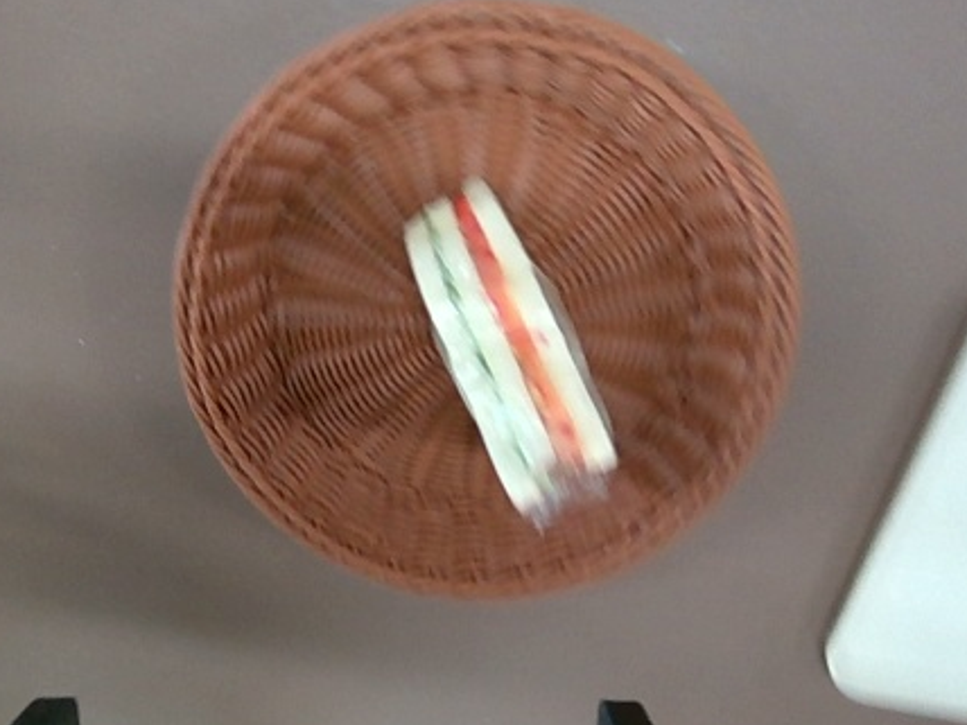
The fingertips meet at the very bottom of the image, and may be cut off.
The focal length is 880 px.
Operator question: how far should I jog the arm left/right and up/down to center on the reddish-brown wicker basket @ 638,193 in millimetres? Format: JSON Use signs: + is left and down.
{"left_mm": -124, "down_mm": -123}
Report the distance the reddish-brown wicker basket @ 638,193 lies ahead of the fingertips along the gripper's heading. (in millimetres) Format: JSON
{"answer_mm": 284}
